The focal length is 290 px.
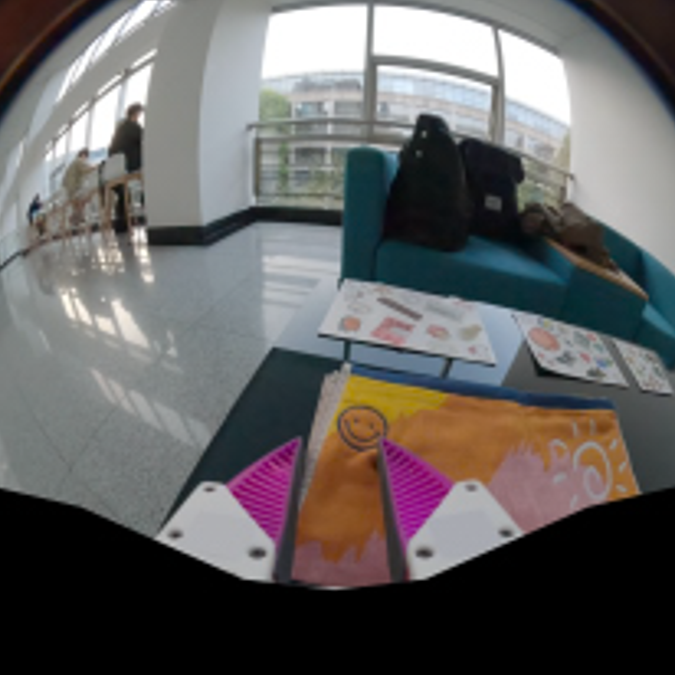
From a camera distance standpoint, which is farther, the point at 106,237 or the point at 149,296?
the point at 106,237

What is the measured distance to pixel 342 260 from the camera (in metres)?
0.783

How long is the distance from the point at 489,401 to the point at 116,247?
10.984 ft

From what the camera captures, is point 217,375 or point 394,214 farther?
point 217,375

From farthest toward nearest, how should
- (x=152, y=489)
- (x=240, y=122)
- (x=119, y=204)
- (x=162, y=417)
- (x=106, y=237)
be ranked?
1. (x=106, y=237)
2. (x=119, y=204)
3. (x=240, y=122)
4. (x=162, y=417)
5. (x=152, y=489)

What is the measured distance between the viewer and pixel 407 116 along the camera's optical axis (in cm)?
201.5

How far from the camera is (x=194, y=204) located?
195.7 centimetres

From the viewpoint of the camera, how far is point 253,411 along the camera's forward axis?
23.3cm

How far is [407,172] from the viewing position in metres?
0.633

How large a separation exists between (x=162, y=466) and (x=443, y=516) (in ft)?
2.648

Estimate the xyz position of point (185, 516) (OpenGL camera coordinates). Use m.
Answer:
(-0.052, -0.061, -0.072)

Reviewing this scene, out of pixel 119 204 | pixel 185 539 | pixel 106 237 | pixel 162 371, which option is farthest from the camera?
pixel 106 237

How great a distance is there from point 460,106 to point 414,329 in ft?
9.208

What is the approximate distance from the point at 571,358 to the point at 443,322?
208mm

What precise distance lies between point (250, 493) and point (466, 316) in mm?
365

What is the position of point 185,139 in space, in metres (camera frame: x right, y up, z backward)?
(-1.229, 1.590, -1.632)

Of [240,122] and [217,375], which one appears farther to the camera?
[240,122]

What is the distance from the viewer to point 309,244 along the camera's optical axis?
2138mm

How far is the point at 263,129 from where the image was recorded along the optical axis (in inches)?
88.64

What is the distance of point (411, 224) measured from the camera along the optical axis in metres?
0.713

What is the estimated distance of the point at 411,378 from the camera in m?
0.271

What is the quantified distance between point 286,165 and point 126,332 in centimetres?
223.0

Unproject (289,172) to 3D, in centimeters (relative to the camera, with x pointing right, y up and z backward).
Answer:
(-47.2, 164.5, -249.3)
